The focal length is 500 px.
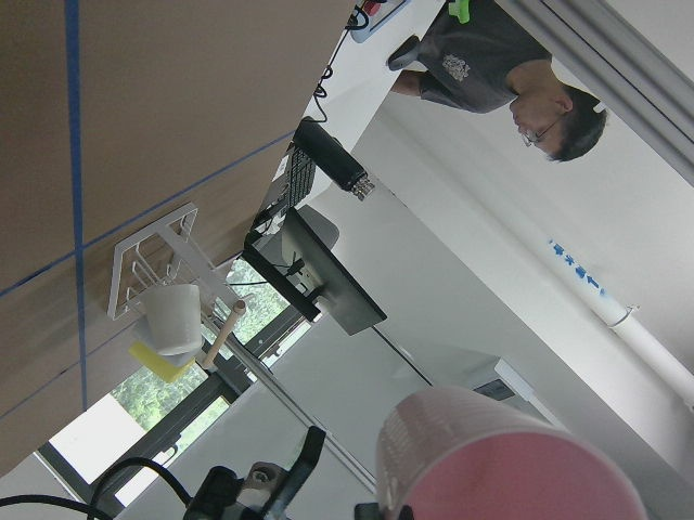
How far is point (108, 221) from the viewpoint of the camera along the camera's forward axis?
1.962ft

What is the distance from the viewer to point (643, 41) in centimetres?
47.9

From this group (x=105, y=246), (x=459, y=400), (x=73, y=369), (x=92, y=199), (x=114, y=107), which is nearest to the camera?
(x=459, y=400)

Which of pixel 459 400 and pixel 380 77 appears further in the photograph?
pixel 380 77

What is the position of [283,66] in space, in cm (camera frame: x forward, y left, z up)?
(63.4, 8.0, 24.7)

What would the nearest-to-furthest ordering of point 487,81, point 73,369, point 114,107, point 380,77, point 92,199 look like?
point 114,107, point 92,199, point 73,369, point 380,77, point 487,81

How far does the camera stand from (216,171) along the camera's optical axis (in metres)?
0.725

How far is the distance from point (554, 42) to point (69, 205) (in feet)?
1.716

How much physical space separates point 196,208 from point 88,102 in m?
0.330

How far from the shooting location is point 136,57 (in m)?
0.420

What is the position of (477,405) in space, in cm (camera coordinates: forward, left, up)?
(22.9, -5.9, -6.5)

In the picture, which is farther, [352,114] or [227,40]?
[352,114]

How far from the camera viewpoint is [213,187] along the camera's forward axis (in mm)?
760

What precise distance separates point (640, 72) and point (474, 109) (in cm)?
131.0

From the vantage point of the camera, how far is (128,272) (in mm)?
752

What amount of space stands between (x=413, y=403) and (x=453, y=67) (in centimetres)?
159.3

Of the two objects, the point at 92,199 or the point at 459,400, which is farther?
the point at 92,199

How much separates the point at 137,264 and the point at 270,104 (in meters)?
0.310

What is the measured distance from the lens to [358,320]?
124.2 centimetres

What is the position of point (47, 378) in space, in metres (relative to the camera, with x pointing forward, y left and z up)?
(0.844, 0.504, -0.195)

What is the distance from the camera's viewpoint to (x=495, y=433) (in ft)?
0.657

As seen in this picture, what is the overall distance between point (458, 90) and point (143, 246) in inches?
51.63

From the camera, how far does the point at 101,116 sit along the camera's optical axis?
0.442 meters
